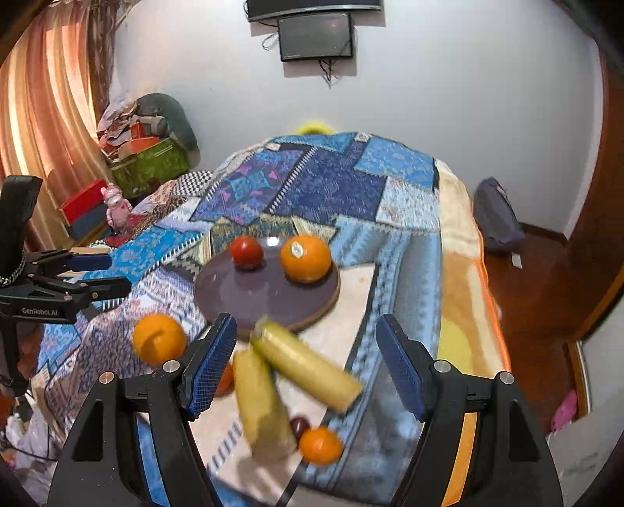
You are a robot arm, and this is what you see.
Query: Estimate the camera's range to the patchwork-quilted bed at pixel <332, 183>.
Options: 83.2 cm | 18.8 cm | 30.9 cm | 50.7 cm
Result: 50.7 cm
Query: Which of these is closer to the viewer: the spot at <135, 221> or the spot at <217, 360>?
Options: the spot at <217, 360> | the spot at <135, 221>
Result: the spot at <217, 360>
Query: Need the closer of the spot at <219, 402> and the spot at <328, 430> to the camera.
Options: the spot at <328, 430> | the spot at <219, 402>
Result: the spot at <328, 430>
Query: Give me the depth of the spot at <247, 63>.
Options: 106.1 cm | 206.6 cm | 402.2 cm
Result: 106.1 cm
